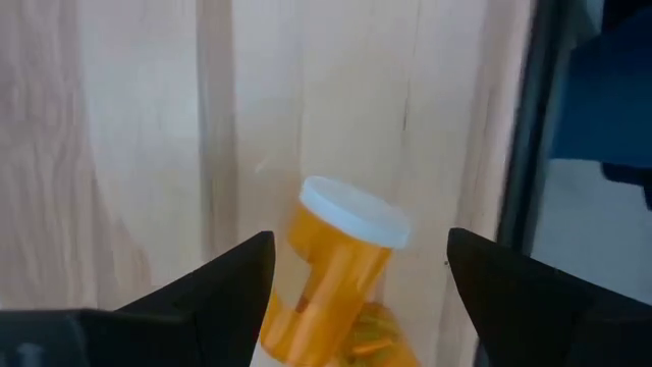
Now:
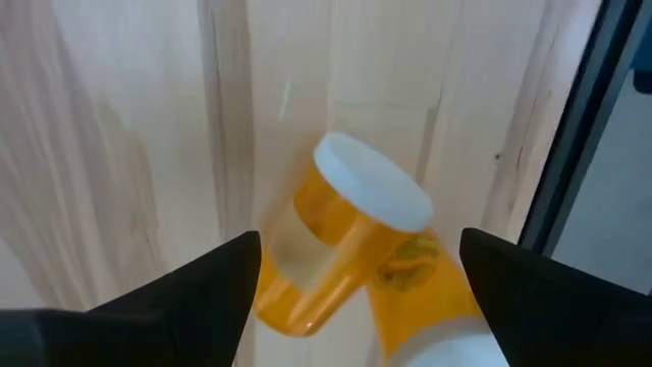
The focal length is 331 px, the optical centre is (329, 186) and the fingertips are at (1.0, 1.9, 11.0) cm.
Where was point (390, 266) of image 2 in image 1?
[353, 351]
